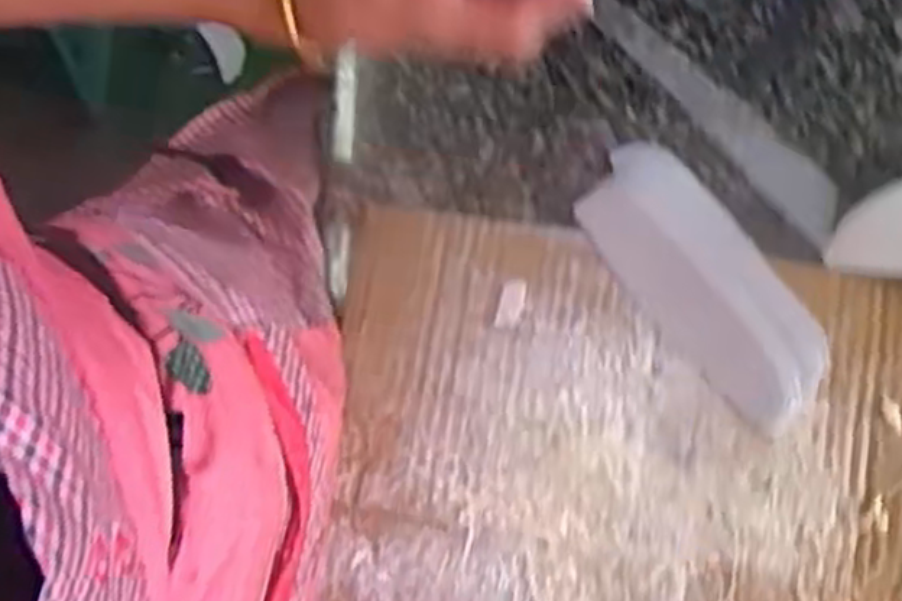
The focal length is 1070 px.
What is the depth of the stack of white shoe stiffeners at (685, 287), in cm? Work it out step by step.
Edge pixels: (610, 153), (810, 401)
Real span ≈ 17.9 cm
Span in the image = sqrt((810 - 610)^2 + (401 - 153)^2) = 319 px
Depth = focal length * real span / span in the image = 1070 * 17.9 / 319 = 60.0 cm
